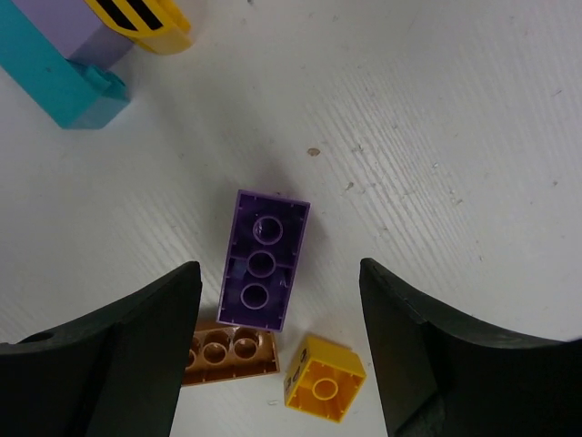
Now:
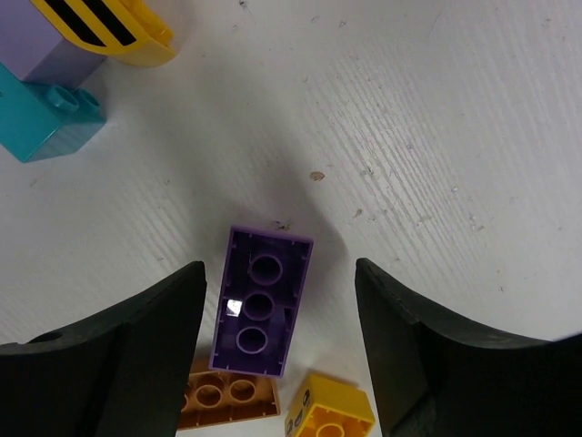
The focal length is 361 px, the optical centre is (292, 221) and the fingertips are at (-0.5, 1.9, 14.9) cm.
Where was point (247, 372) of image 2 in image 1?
[250, 326]
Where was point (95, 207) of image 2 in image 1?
[117, 177]
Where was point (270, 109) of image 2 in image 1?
[272, 92]
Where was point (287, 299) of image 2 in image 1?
[287, 261]
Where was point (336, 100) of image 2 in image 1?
[330, 85]
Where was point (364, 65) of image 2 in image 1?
[354, 54]
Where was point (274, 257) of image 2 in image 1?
[275, 219]
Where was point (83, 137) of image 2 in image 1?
[111, 113]
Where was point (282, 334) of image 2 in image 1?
[282, 292]
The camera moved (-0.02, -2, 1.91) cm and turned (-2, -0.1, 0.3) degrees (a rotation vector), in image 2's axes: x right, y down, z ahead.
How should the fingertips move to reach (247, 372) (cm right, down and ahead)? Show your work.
Same point in image 1: (250, 326)
Lens distortion: small
Without the rotation = (250, 326) rotated by (2, 0.1, -0.3) degrees = (252, 313)
Shift in y = 313 - 372 = -59 px
Pixels from centre = 313 - 221 = 92 px
Depth = (focal length * move down - pixels from centre * move ahead) / shift = (361 * (-2) - 92 * 1.91) / (-59) = (-722 - 175.72) / (-59) = -897.72 / (-59) = 15.2 cm
Right of the camera = (x - centre x) * depth / focal length = (247 - 292) * 15.2 / 361 = -1.9 cm
Down from the camera = (y - centre y) * depth / focal length = (372 - 221) * 15.2 / 361 = 6.4 cm
From the fingertips = (right, down, depth) - fingertips = (-1.9, 6.4, 15.2) - (-0.5, 1.9, 14.9) = (-1.4, 4.5, 0.3) cm
Is that point where the fingertips would close? no
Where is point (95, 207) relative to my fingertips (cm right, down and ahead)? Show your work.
Same point in image 1: (117, 177)
Lens distortion: small
Without the rotation = (117, 177) rotated by (2, 0.1, -0.3) degrees = (117, 165)
Shift in y = 165 - 207 = -42 px
Pixels from centre = 165 - 221 = -56 px
Depth = (focal length * move down - pixels from centre * move ahead) / shift = (361 * (-2) - (-56) * 1.91) / (-42) = (-722 - (-106.96)) / (-42) = -615.04 / (-42) = 14.6 cm
Right of the camera = (x - centre x) * depth / focal length = (95 - 292) * 14.6 / 361 = -8.0 cm
Down from the camera = (y - centre y) * depth / focal length = (207 - 221) * 14.6 / 361 = -0.6 cm
From the fingertips = (right, down, depth) - fingertips = (-8.0, -0.6, 14.6) - (-0.5, 1.9, 14.9) = (-7.5, -2.5, -0.3) cm
Is that point where the fingertips would close? no
